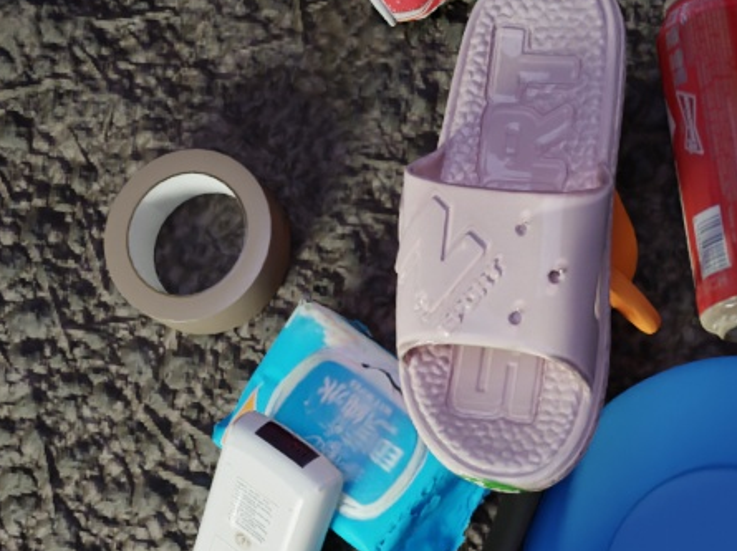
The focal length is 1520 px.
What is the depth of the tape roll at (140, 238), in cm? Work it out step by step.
Opposite edges: (103, 242), (290, 242)
Physical size: about 9.9 cm
Size in the image = 290 - 103 = 187 px
Depth = focal length * physical size / size in the image = 1520 * 9.9 / 187 = 80.5 cm
